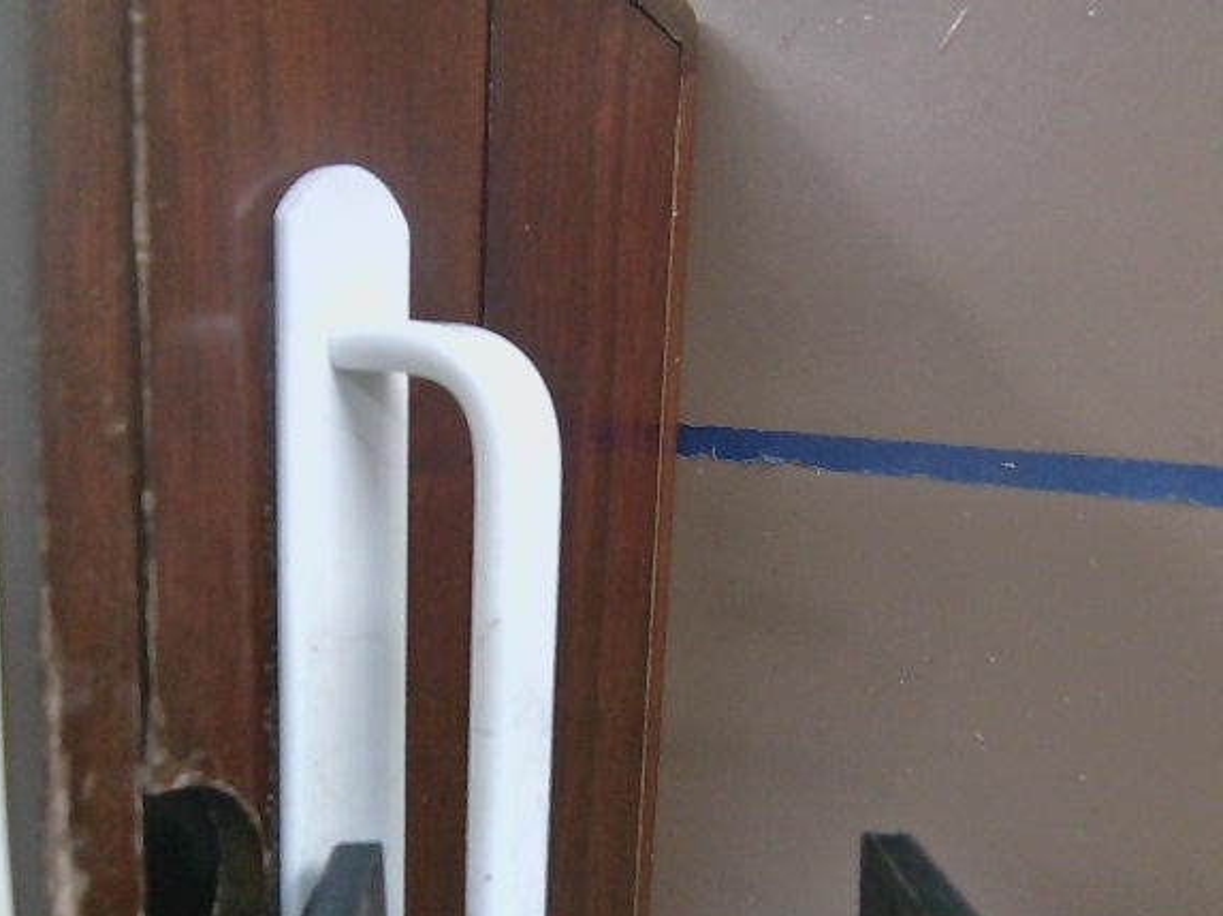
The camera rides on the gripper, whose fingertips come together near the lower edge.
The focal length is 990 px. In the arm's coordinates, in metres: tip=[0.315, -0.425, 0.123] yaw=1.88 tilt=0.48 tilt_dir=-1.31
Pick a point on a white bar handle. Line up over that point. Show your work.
White bar handle: at (353, 346)
Going straight down, the gripper lands at: (617, 872)
Gap right in the picture: about -0.023 m
Gap up in the picture: about 0.083 m
Picture right, in the arm's axes = (cos(yaw), sin(yaw)) = (cos(1.88), sin(1.88)) = (-0.304, 0.953)
Picture up, in the arm's axes = (-sin(yaw), cos(yaw)) = (-0.953, -0.304)
Move = gap right * picture right + gap up * picture up = -0.023 * (-0.304, 0.953) + 0.083 * (-0.953, -0.304) = (-0.072, -0.047) m
Target = tip + move = (0.315, -0.425) + (-0.072, -0.047) = (0.243, -0.472) m
Distance to move = sqrt((-0.072)^2 + (-0.047)^2) = 0.086 m
Lined up before the move (within 0.02 m)? 0.086 >= 0.02, so no
